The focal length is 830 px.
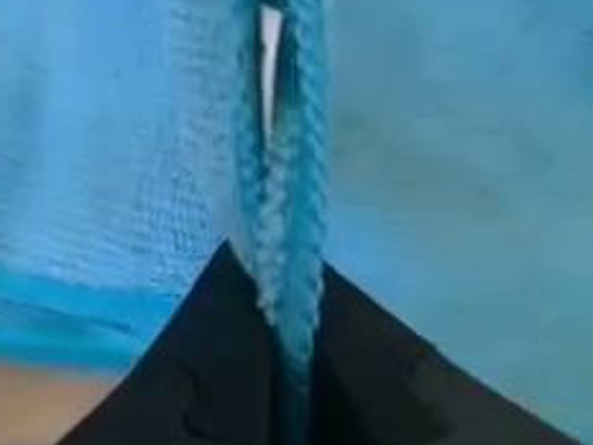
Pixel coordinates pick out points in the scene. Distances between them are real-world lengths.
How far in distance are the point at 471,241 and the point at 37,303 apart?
0.311 feet

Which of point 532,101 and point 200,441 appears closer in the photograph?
point 200,441

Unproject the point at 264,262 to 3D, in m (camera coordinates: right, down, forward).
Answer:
(-0.004, 0.004, 0.091)

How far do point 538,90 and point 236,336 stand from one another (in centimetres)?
14.2

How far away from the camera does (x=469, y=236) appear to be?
0.190m

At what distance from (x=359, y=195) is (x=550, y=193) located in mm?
45

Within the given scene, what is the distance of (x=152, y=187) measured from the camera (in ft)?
0.531

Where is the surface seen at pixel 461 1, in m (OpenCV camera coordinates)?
(0.038, -0.052, 0.199)

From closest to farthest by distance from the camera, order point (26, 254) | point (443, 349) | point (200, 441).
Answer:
point (200, 441)
point (26, 254)
point (443, 349)

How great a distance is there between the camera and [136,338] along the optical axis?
0.160 meters

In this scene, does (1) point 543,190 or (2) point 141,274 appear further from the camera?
(1) point 543,190

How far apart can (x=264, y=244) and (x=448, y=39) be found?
12.0 centimetres

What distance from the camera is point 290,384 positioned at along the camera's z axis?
7.8 centimetres

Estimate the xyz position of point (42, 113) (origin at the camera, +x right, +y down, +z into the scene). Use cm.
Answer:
(-5.2, -2.2, 16.4)

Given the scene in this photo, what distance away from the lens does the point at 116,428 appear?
61 millimetres

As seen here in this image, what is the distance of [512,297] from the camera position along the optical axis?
19.0cm

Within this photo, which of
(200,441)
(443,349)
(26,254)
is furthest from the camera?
(443,349)

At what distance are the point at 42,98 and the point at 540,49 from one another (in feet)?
0.383

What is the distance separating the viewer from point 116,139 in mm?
164

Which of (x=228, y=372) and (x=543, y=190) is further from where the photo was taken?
(x=543, y=190)

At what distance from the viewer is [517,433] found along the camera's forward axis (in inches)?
2.59

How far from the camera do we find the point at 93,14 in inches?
6.63

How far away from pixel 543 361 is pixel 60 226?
107 millimetres
